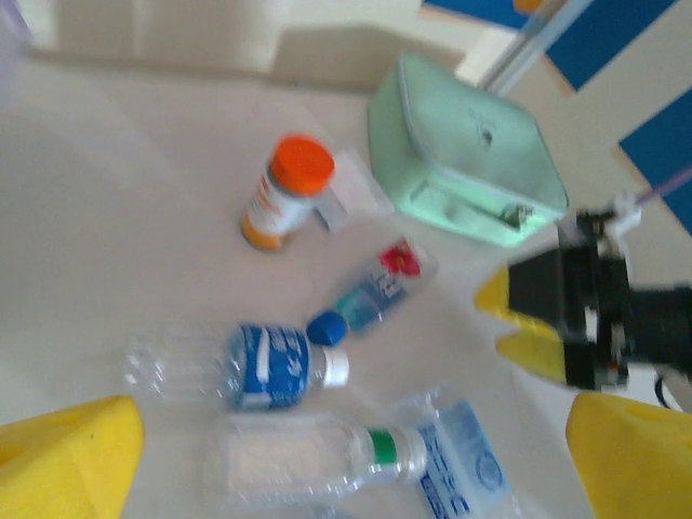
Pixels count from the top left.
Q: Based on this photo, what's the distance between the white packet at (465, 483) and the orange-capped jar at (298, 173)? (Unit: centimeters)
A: about 27.1 cm
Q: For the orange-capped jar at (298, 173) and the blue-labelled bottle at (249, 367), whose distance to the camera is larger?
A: the orange-capped jar
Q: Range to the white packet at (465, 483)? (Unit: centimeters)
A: about 32.2 cm
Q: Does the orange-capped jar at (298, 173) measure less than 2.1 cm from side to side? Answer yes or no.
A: no
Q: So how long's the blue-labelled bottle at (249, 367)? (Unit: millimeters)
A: about 164 mm
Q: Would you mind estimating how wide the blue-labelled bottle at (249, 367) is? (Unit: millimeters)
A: about 58 mm
